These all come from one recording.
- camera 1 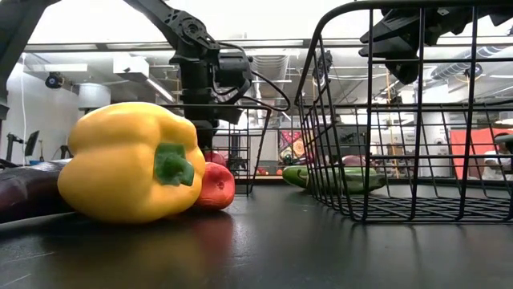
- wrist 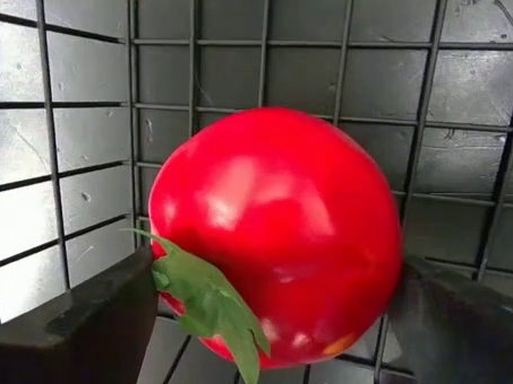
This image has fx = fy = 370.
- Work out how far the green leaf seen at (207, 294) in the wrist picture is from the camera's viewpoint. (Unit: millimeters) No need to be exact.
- Around 77 millimeters
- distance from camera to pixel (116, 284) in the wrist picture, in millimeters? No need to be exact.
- Around 77 millimeters
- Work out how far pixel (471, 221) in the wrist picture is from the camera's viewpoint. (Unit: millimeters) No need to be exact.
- Around 130 millimeters
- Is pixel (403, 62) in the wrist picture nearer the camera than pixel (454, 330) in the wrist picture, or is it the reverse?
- Pixel (454, 330) in the wrist picture
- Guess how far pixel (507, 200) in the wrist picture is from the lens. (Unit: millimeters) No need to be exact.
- Around 126 millimeters
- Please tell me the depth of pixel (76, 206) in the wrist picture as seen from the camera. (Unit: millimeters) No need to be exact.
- Around 172 millimeters
